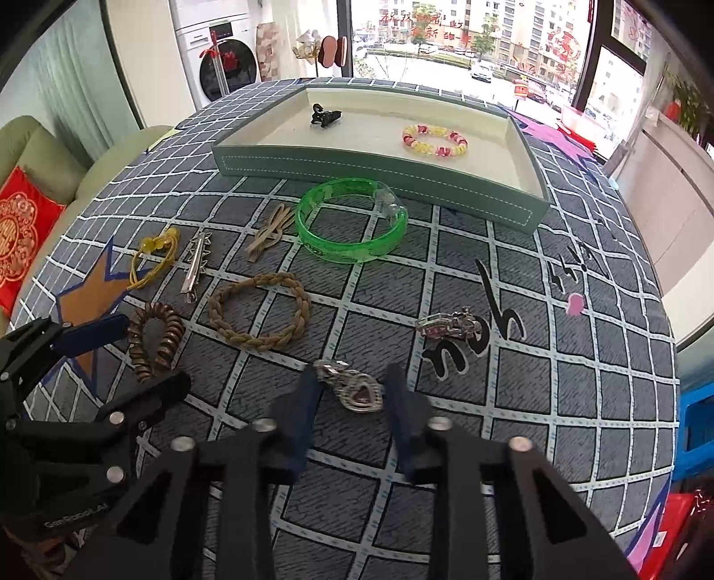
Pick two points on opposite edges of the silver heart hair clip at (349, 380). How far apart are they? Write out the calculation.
True size ≈ 1.7 cm
Endpoints: (339, 401), (356, 369)
Apparent size = √((356 - 339)² + (401 - 369)²) = 36 px
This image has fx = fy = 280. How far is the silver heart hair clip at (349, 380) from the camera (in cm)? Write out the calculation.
Depth = focal length × true size / apparent size = 280 × 1.7 / 36 = 13.2 cm
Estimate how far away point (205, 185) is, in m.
0.23
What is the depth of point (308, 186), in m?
0.21
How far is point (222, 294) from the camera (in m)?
0.15
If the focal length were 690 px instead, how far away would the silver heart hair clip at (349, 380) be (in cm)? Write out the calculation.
Depth = focal length × true size / apparent size = 690 × 1.7 / 36 = 32.6 cm
